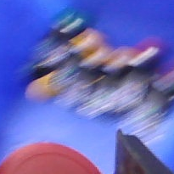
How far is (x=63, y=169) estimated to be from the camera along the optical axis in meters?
0.11

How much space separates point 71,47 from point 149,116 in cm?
16.7

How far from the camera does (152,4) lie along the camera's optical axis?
45.6cm

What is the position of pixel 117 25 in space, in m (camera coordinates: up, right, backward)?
(0.076, 0.038, -0.515)

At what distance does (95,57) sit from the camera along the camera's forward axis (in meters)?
0.50

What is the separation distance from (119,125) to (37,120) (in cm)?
13.2

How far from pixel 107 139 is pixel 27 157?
1.081 feet

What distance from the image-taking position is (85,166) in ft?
0.38

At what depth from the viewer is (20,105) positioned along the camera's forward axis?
574 millimetres

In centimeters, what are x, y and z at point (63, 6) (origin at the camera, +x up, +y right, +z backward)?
(11.7, -3.3, -59.8)

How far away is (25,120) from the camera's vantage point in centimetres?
54.5

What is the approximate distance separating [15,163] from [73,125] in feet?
1.22

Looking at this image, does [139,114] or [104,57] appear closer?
[139,114]

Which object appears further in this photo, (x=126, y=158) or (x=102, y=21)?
(x=102, y=21)

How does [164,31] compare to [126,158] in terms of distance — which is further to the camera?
[164,31]

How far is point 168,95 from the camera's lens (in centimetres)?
41.4

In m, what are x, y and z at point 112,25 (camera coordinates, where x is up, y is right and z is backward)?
(0.077, 0.032, -0.521)

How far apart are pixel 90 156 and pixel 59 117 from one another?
84 millimetres

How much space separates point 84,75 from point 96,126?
7.2 centimetres

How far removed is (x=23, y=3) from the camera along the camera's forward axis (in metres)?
0.57

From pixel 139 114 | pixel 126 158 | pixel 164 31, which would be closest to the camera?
pixel 126 158

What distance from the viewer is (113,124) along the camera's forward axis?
17.47 inches

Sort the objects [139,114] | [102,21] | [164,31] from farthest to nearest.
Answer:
[102,21] → [164,31] → [139,114]
